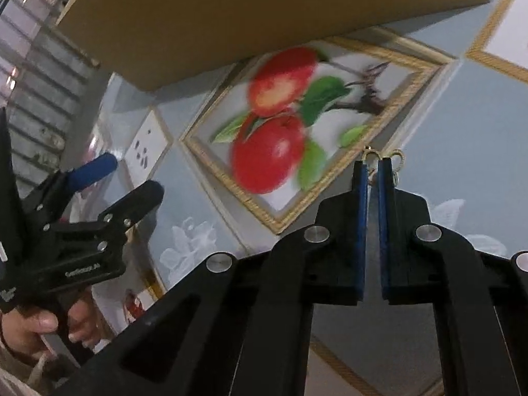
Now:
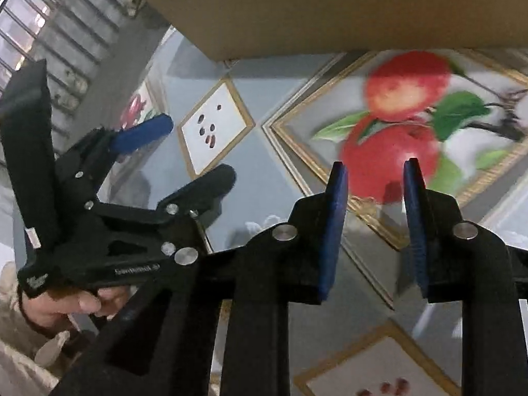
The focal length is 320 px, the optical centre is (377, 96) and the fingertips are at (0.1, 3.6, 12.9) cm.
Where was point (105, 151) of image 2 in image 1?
[62, 186]
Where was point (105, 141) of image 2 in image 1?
[62, 178]
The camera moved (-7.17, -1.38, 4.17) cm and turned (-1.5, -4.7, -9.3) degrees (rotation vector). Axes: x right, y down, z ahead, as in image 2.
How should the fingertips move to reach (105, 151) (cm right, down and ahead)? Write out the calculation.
In image 1: (62, 186)
Lens distortion: too large to triangulate
Depth ≈ 14.4 cm
Right of the camera ≈ -17.1 cm
Down from the camera ≈ 3.4 cm
From the fingertips = (right, down, depth) - fingertips = (-17.1, 3.4, 14.4) - (0.1, 3.6, 12.9) = (-17.2, -0.2, 1.5) cm
If I closed now, would that point be between the fingertips? no
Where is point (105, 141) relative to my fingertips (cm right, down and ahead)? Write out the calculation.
In image 1: (62, 178)
Lens distortion: too large to triangulate
Depth ≈ 14.8 cm
Right of the camera ≈ -17.4 cm
Down from the camera ≈ 2.9 cm
From the fingertips = (right, down, depth) - fingertips = (-17.4, 2.9, 14.8) - (0.1, 3.6, 12.9) = (-17.5, -0.7, 1.9) cm
If I closed now, would that point be between the fingertips? no
